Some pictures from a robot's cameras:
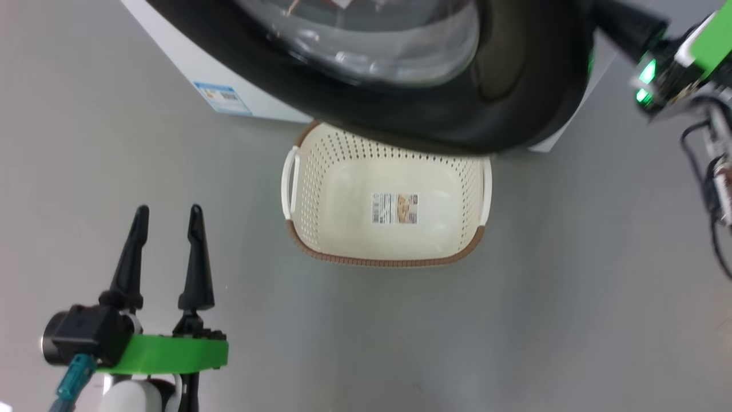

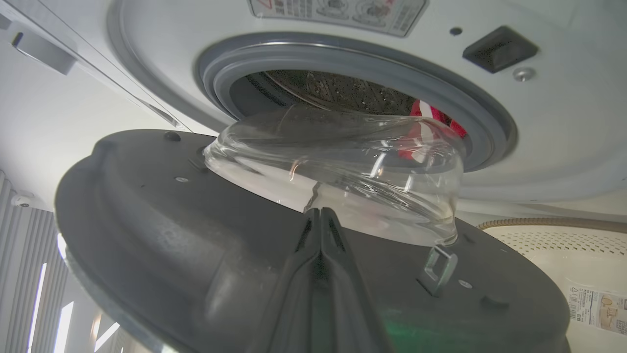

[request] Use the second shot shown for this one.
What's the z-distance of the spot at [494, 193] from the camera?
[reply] 32.4 cm or so.
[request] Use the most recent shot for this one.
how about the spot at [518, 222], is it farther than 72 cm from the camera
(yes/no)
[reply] No
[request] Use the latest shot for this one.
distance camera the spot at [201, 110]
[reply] About 31.6 cm.
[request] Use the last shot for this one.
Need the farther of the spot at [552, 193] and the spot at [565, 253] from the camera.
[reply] The spot at [565, 253] is farther.
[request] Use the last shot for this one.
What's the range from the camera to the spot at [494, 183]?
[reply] Looks like 28.7 cm.
